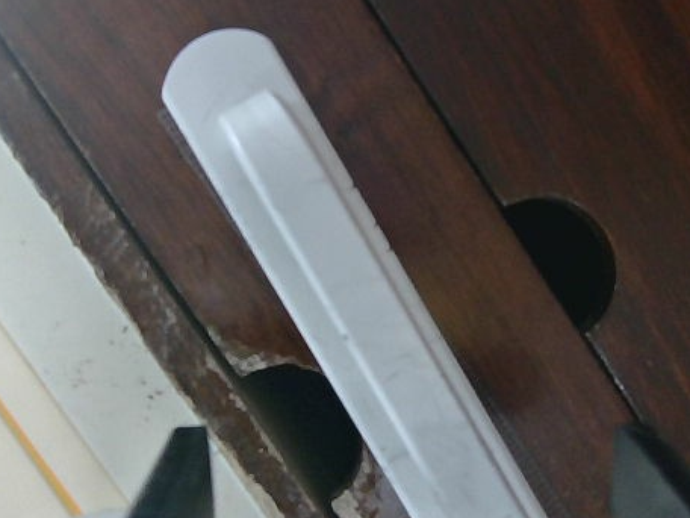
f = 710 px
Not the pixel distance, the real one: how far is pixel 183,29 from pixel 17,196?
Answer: approximately 5.7cm
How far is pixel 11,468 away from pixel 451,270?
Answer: approximately 11.9cm
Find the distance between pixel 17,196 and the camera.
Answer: approximately 17.2cm
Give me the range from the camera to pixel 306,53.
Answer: approximately 16.9cm
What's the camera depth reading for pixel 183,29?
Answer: approximately 16.7cm
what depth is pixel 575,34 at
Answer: approximately 17.2cm
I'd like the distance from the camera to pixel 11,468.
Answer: approximately 17.7cm
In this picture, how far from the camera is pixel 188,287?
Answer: approximately 17.0cm
